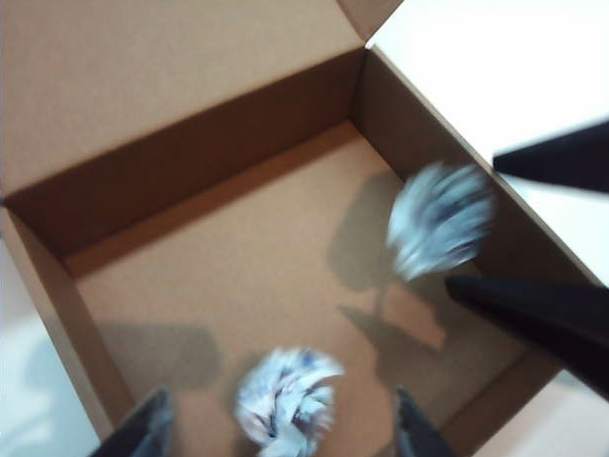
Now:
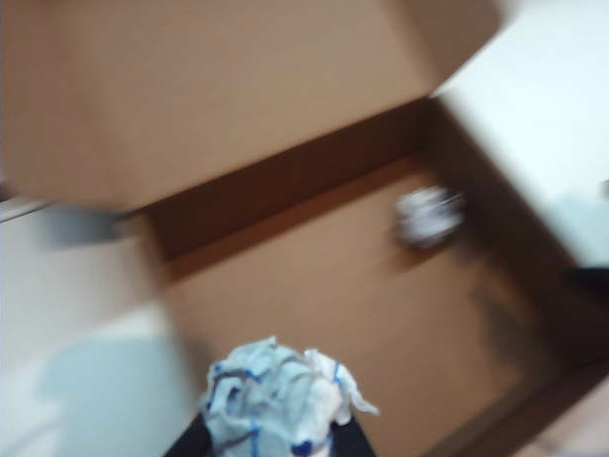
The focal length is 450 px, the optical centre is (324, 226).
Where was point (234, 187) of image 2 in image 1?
[130, 170]
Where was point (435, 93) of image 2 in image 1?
[358, 53]
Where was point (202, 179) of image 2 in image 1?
[85, 162]
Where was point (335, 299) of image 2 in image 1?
[261, 288]
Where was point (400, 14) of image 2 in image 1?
out of view
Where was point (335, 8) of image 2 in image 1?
out of view
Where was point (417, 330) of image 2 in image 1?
[352, 315]
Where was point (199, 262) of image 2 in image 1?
[102, 258]
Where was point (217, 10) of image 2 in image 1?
out of view
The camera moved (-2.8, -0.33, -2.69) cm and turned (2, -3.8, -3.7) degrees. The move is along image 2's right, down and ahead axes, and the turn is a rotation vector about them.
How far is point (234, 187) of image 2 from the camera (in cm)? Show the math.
In image 1: (130, 170)
Lens distortion: small
With the camera's turn undone = (130, 170) rotated by (-2, 3.8, 3.7) degrees = (169, 176)
Shift in x = 169 - 234 = -65 px
Pixels from centre = 169 - 324 = -155 px
Depth = (focal length · move right - pixels from centre · move ahead) / shift = (450 · (-2.8) - (-155) · (-2.69)) / (-65) = (-1260 - 416.95) / (-65) = -1676.95 / (-65) = 25.8 cm
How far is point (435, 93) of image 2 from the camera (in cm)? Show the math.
In image 1: (358, 53)
Lens distortion: small
With the camera's turn undone = (358, 53) rotated by (-2, 3.8, 3.7) degrees = (398, 73)
Shift in x = 398 - 435 = -37 px
Pixels from centre = 398 - 324 = 74 px
Depth = (focal length · move right - pixels from centre · move ahead) / shift = (450 · (-2.8) - 74 · (-2.69)) / (-37) = (-1260 - (-199.06)) / (-37) = -1060.94 / (-37) = 28.7 cm
